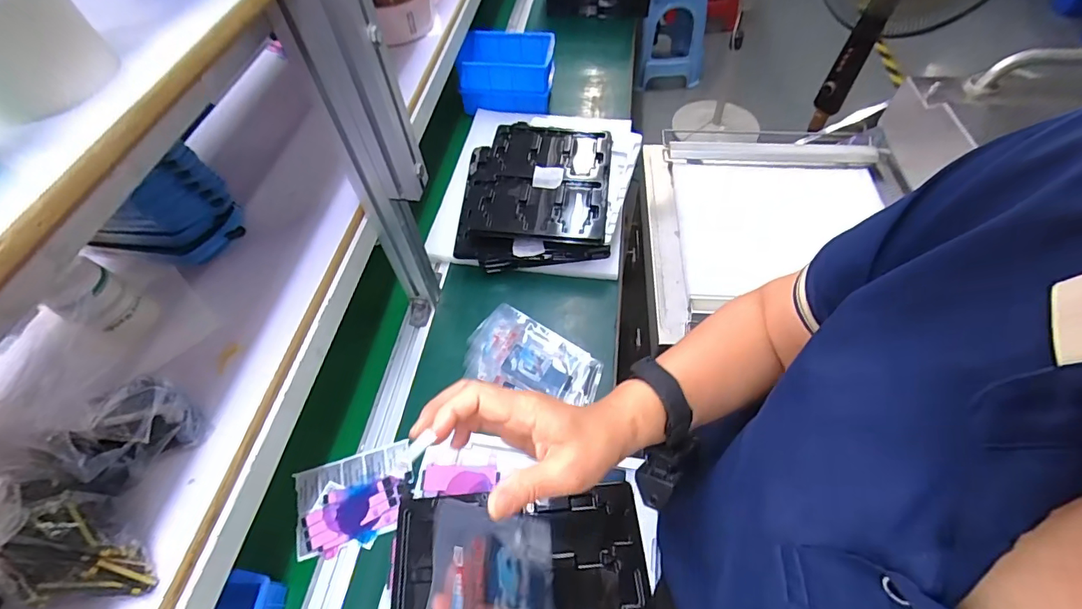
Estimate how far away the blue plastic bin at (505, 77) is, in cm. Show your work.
Endpoints: (456, 68), (554, 68)
Actual size ≈ 21.7 cm
Apparent size = 554 − 456 = 98 px
Focal length ≈ 470 px
Distance from the camera = focal length × actual size ÷ apparent size = 470 × 21.7 ÷ 98 = 104.1 cm
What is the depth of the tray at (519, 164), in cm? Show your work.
Endpoints: (467, 181), (609, 181)
Actual size ≈ 25.2 cm
Apparent size = 609 − 467 = 142 px
Distance from the camera = focal length × actual size ÷ apparent size = 470 × 25.2 ÷ 142 = 83.4 cm
